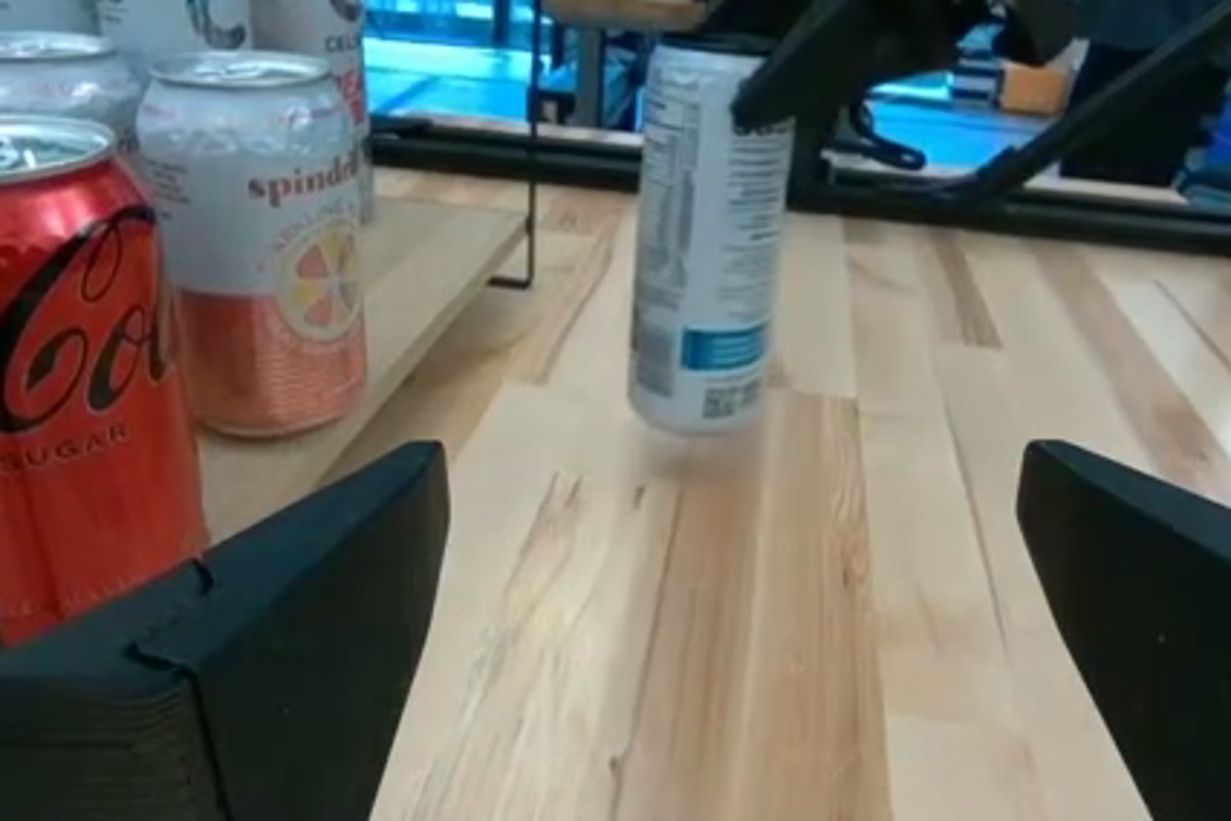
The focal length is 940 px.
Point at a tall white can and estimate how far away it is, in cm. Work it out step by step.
Location: (715, 169)
Edge pixels: (700, 433), (723, 49)
Span in pixels = √((723 − 700)² + (433 − 49)²) = 385 px
Actual span ≈ 15.1 cm
Depth = focal length × actual span ÷ span in pixels = 940 × 15.1 ÷ 385 = 36.9 cm
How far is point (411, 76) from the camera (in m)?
3.860
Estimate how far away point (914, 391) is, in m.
0.493
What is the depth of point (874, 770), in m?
0.273
